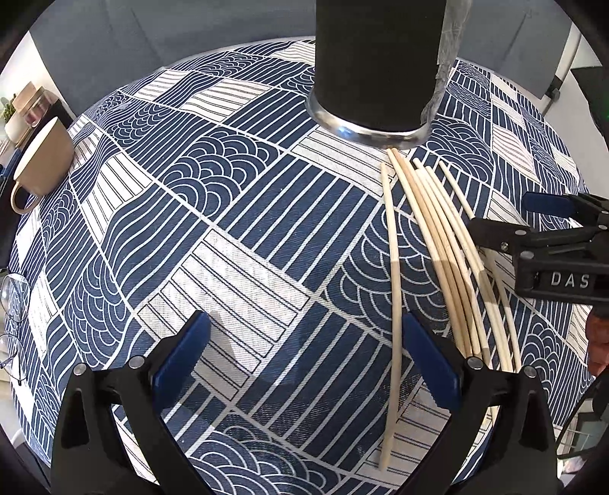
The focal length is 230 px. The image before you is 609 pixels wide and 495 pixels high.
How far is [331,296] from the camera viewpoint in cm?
12.0

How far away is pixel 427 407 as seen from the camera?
0.094m

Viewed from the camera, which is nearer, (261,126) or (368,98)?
(368,98)

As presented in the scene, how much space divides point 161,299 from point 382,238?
0.136 m

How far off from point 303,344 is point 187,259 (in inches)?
3.23

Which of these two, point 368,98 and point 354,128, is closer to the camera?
point 368,98

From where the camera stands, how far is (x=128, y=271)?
0.124 metres

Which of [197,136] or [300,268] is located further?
[197,136]

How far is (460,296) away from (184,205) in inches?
7.33

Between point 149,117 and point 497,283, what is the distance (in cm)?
36.2

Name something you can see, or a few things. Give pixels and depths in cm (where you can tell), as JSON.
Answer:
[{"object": "beige mug", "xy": [42, 160]}, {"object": "tall black holder", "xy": [377, 65], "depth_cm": 10.4}]

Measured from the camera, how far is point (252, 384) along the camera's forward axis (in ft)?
0.336

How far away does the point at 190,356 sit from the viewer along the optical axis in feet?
0.271

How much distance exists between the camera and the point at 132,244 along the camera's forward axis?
132 millimetres

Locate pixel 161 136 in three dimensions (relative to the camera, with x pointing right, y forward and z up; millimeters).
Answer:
(-135, 174, 107)

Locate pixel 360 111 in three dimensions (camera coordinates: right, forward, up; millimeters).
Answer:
(41, 142, 97)

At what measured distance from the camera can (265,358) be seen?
0.353 feet

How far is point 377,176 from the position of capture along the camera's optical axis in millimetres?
149
